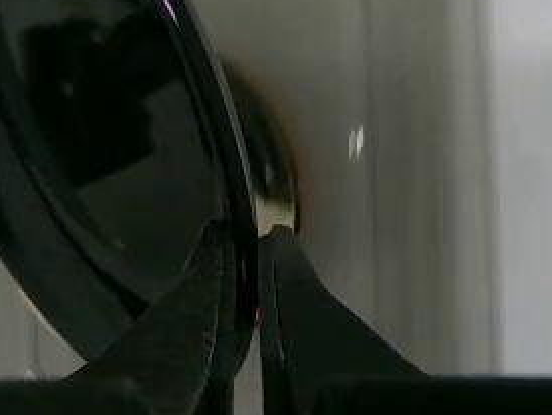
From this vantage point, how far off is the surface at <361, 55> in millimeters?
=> 348 millimetres
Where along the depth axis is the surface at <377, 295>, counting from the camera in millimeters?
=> 355 millimetres
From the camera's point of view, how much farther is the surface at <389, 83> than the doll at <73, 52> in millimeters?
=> not in the image
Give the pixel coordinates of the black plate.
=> <59, 55>
